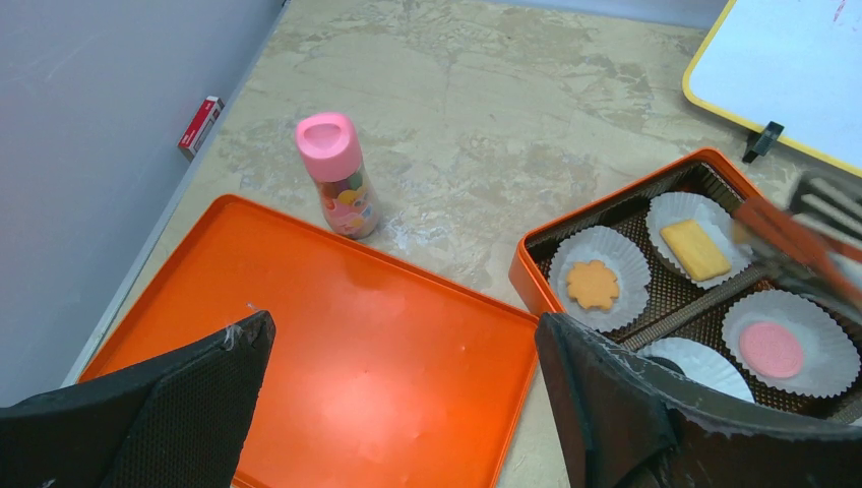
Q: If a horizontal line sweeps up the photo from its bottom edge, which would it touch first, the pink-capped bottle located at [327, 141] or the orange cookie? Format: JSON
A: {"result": "the orange cookie"}
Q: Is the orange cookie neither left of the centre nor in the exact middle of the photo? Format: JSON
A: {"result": "yes"}
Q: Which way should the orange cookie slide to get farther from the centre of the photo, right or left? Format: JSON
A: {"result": "right"}
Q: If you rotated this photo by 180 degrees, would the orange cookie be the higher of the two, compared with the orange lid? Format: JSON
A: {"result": "no"}
